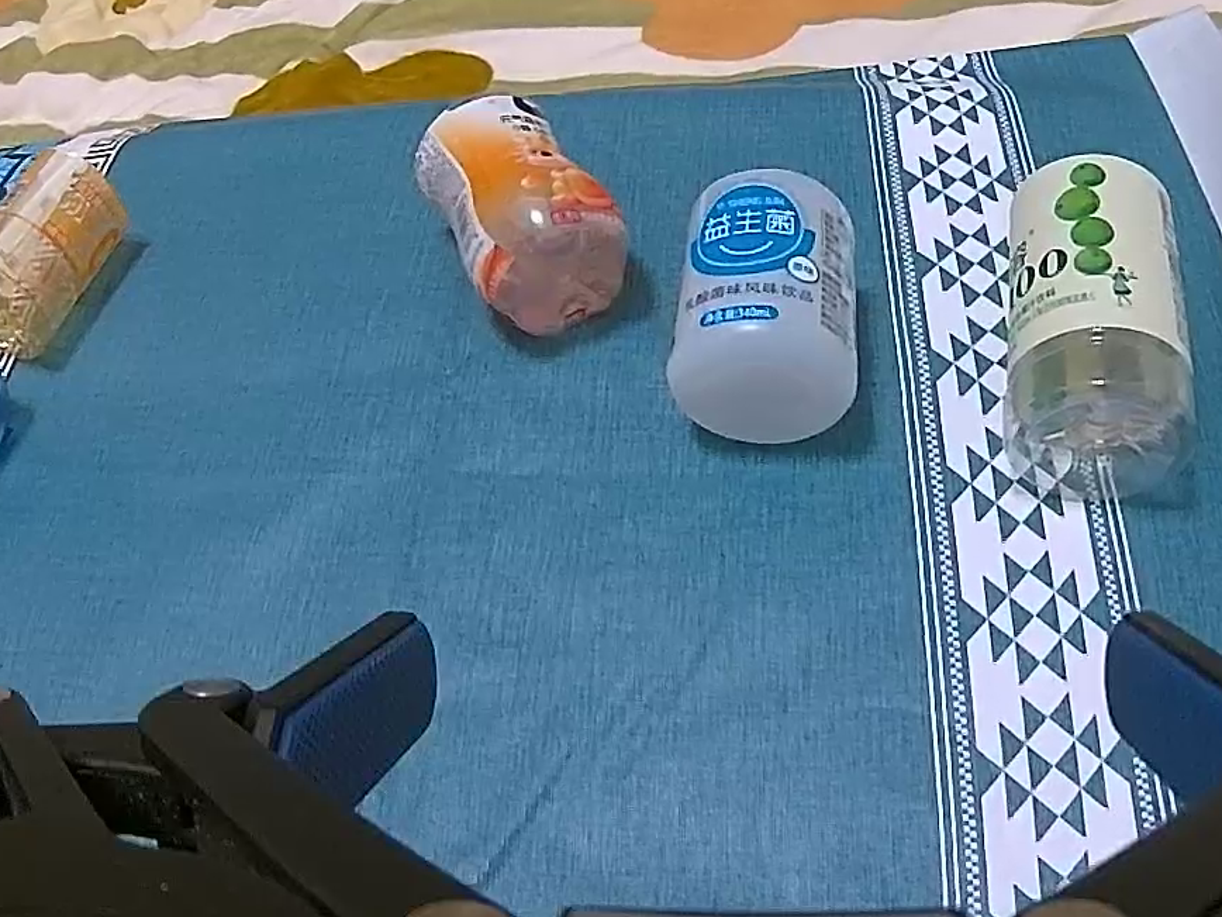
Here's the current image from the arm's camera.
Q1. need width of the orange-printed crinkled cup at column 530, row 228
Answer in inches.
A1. Approximately 2.1 inches

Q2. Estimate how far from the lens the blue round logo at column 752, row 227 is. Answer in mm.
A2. Approximately 338 millimeters

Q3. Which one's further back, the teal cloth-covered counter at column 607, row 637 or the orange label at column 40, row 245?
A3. The orange label

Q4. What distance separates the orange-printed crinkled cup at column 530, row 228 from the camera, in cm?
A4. Approximately 35.1 centimeters

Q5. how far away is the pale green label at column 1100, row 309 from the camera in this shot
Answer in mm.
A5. Approximately 313 millimeters

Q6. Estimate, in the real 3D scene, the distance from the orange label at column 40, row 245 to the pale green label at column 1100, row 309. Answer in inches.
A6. Approximately 16.6 inches

